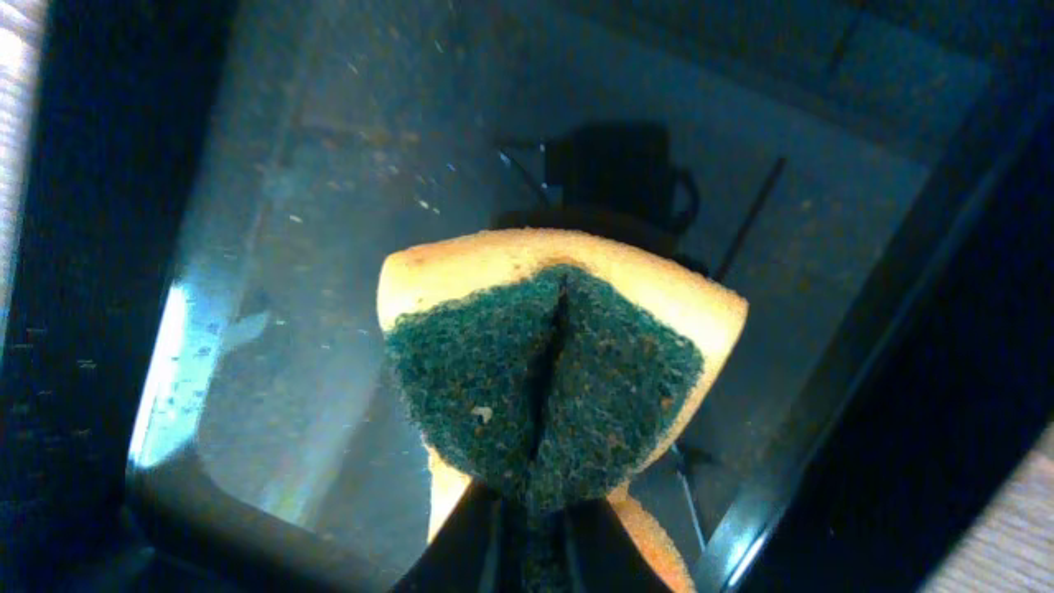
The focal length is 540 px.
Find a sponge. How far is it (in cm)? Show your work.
Position in the image: (562, 336)
Opposite edges: (545, 231), (601, 496)
Size in the image = √((601 - 545)² + (496 - 231)²) = 271 px
Actual size ≈ 3.9 cm
Depth = focal length · actual size / size in the image = 540 · 3.9 / 271 = 7.8 cm
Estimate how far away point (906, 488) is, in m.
0.107
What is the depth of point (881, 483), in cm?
11.3
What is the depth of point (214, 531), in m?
0.163
